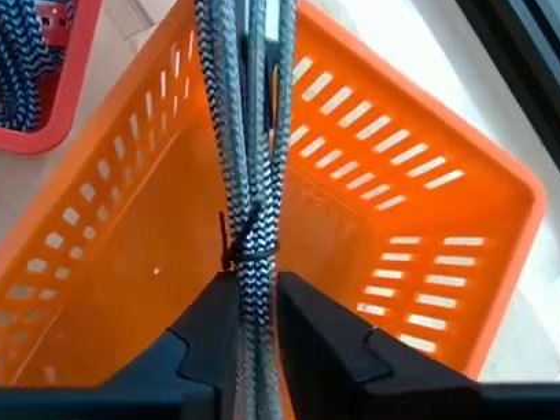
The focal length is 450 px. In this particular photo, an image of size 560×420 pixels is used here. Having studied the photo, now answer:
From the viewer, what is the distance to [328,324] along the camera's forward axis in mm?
81

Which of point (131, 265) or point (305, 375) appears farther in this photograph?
point (131, 265)

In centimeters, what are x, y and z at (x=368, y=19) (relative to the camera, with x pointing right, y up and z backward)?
(3.5, 7.7, -18.9)

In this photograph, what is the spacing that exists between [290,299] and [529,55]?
165 millimetres

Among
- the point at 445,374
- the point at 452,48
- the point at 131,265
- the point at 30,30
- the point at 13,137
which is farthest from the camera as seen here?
the point at 452,48

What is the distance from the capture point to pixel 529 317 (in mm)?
196

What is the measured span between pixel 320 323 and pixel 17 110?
9.9cm

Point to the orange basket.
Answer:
[129, 250]

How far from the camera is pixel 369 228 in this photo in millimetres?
172

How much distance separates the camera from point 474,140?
0.124m

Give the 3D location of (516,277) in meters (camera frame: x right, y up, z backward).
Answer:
(0.060, -0.018, -0.123)

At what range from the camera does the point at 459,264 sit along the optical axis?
0.451ft

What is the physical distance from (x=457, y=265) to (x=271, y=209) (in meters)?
0.072

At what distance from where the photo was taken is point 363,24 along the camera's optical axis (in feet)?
0.617

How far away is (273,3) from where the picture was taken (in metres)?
0.091

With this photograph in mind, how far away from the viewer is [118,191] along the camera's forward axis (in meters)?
0.129

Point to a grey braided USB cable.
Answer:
(246,139)

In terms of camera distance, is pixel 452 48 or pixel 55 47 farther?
pixel 452 48

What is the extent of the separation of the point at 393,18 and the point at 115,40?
113 mm
